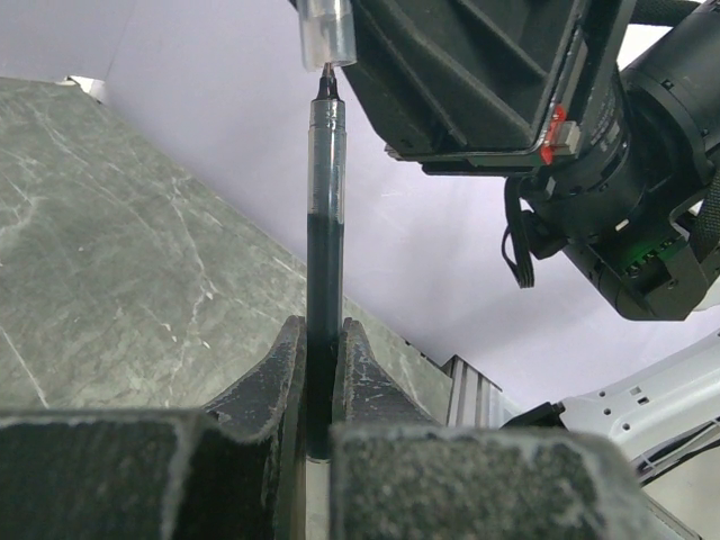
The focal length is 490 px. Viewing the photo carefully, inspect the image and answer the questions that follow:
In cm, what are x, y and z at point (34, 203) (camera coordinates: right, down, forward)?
(-32.5, -6.7, 47.4)

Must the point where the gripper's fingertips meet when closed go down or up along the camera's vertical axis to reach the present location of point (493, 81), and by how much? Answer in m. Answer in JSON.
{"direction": "up", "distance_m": 0.077}

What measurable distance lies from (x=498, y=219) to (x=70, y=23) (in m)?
0.649

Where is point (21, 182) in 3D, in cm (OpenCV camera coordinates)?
(-34.6, -8.9, 48.6)

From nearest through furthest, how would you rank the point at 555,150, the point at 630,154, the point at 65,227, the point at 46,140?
1. the point at 555,150
2. the point at 630,154
3. the point at 65,227
4. the point at 46,140

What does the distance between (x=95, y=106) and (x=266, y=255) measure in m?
0.338

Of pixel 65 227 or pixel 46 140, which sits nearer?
pixel 65 227

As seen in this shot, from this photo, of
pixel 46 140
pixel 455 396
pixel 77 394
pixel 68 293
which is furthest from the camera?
pixel 455 396

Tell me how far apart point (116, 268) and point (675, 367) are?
1.708 ft

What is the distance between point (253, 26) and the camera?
0.679m

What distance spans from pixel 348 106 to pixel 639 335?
0.519 meters

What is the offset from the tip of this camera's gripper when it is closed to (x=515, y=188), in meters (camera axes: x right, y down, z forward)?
(0.082, -0.057, 0.081)

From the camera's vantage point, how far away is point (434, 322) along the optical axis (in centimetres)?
75.5

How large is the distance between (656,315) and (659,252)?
0.040 m

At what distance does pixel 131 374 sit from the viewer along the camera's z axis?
1.296 ft

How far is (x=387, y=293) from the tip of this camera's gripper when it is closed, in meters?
0.611

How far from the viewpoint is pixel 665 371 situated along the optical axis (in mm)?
416

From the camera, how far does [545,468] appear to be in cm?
3.2

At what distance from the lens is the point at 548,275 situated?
0.687 meters

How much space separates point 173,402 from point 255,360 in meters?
0.110

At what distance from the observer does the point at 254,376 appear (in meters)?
0.097

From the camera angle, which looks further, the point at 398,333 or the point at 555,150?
the point at 398,333

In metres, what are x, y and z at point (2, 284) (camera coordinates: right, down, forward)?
(-0.291, 0.011, 0.386)

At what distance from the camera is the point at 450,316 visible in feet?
2.445

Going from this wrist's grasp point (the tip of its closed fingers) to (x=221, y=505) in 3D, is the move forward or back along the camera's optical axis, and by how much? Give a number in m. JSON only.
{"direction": "back", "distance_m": 0.106}

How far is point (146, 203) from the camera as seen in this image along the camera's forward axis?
0.590 m

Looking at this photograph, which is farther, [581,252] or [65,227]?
[65,227]
